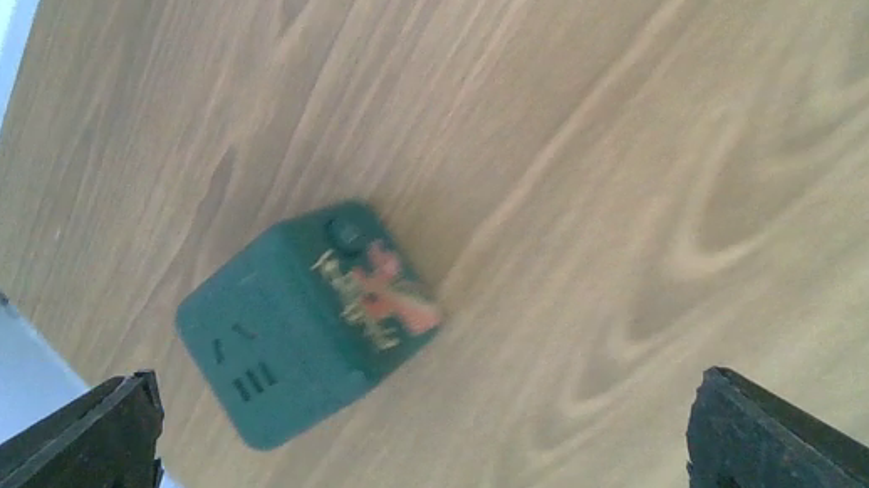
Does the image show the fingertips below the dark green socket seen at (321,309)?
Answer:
Yes.
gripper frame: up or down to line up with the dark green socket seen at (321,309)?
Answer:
down
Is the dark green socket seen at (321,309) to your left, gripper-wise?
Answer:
Yes.
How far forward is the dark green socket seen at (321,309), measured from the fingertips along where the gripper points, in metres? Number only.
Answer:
0.082
